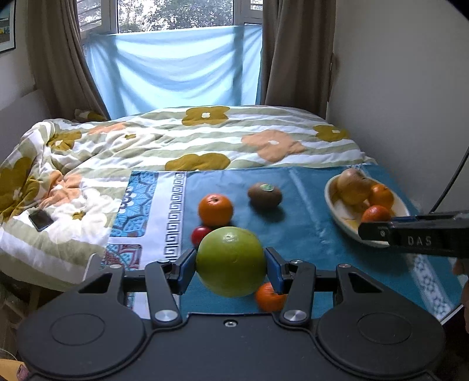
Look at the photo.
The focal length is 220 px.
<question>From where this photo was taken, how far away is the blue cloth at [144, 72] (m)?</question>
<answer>It's roughly 1.313 metres from the lens.</answer>
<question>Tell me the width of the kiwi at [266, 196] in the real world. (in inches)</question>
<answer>The kiwi at [266, 196]: about 2.4 inches.</answer>
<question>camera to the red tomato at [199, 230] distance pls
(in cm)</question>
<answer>That's 32.8 centimetres.</answer>
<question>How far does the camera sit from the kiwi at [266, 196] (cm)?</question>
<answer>About 38.1 centimetres.</answer>
